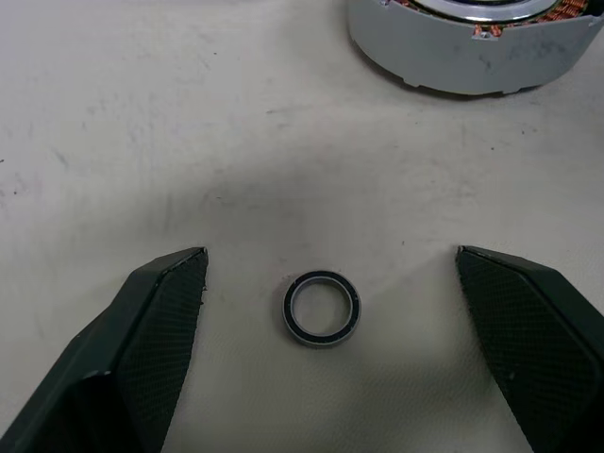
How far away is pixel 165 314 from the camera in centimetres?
7.3

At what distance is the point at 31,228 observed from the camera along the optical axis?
109mm

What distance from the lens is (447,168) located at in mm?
117

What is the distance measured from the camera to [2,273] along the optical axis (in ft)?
0.336

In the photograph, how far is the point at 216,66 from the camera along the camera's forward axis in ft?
0.472

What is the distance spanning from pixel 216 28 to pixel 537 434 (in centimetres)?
17.2

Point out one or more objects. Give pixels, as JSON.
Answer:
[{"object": "small dark ring", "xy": [322, 308]}]

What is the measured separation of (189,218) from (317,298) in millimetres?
45

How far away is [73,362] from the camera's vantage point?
0.058 meters

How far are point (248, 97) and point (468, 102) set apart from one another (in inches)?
3.11

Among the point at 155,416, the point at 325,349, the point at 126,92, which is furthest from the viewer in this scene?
the point at 126,92

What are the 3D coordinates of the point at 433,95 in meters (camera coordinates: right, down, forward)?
(0.047, -0.048, 0.134)

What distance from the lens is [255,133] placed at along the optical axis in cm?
12.6

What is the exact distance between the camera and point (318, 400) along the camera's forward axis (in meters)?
0.085

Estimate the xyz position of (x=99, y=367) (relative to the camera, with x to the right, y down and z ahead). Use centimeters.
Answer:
(-3.1, 2.1, 5.7)

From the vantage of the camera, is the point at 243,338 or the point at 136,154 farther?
the point at 136,154

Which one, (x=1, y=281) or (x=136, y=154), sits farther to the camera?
(x=136, y=154)

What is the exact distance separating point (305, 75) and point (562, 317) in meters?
0.114
